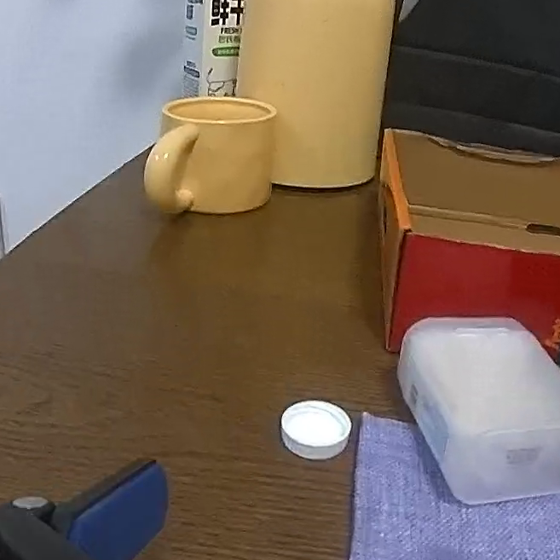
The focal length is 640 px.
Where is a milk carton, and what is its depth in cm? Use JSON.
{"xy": [215, 10], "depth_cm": 56.9}
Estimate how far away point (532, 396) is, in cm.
25.6
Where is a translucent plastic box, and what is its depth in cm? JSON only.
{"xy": [494, 411], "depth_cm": 24.6}
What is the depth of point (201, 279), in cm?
39.7
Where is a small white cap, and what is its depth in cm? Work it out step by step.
Location: (315, 428)
Endpoints: (280, 430), (351, 430)
Apparent size = 351 - 280 = 71 px
Actual size ~ 3.1 cm
Distance = focal length * actual size / apparent size = 640 * 3.1 / 71 = 27.9 cm
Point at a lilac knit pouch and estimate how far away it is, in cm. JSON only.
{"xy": [460, 547], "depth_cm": 22.8}
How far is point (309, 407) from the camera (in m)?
0.284
